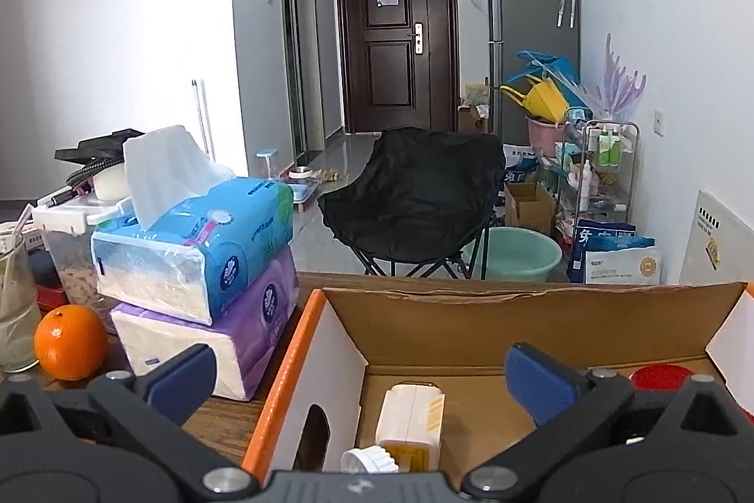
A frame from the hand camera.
Distance from the straw @ [7, 274] to the black folding chair @ [414, 195]?
[A] 2.54 m
[B] 1.39 m
[B]

How far into the scene is the red-faced white brush, counting from the camera?
[A] 0.51 m
[B] 0.24 m
[B]

how wide would u say the black folding chair is
[A] 0.55 m
[B] 0.33 m
[C] 0.12 m
[D] 0.20 m
[A]

farther from camera: the straw or the black folding chair?
[A] the straw
[B] the black folding chair
[B]

